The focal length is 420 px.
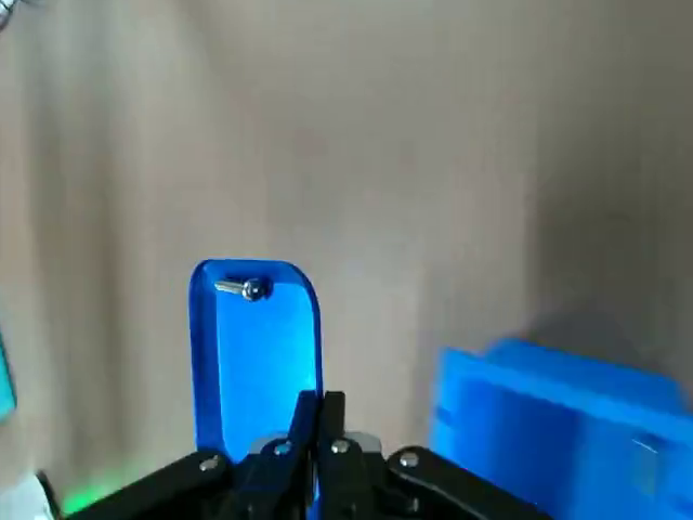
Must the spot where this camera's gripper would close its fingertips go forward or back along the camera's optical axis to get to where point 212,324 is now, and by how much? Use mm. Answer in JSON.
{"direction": "forward", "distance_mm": 26}

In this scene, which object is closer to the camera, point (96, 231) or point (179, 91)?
point (179, 91)

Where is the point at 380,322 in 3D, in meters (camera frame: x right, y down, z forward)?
(0.026, 0.048, 0.334)

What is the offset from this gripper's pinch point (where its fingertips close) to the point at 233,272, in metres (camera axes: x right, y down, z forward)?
(-0.039, -0.050, 0.018)

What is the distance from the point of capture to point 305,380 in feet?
0.54

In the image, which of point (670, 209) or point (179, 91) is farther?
point (179, 91)

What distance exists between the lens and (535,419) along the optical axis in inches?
10.46

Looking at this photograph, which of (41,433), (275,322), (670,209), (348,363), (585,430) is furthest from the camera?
(41,433)

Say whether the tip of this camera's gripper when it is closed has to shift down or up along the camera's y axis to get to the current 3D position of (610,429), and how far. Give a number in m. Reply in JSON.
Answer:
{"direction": "down", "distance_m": 0.043}

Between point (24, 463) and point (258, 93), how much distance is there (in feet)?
3.42

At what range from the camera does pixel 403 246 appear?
0.31 metres

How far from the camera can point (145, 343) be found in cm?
56.4

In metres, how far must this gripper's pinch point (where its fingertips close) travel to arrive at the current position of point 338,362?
0.21

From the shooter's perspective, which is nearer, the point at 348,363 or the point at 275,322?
the point at 275,322

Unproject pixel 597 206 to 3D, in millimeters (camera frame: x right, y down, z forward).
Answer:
(142, -32, 237)

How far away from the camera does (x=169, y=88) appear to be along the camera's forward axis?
1.543ft

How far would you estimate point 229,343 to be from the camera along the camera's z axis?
0.18 meters

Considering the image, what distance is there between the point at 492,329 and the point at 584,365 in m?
0.06

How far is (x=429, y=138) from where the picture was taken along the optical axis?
0.960 ft

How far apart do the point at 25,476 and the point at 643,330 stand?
1.21 meters

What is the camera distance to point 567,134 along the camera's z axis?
0.24m

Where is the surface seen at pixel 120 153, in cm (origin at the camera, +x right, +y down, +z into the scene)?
(-30.0, -14.4, 55.0)

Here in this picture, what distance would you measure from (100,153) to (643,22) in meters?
0.62

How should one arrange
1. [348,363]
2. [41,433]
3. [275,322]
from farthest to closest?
[41,433], [348,363], [275,322]

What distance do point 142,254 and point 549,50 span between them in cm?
50.2

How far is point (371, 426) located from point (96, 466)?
60.9 cm

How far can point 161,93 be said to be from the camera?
480 mm
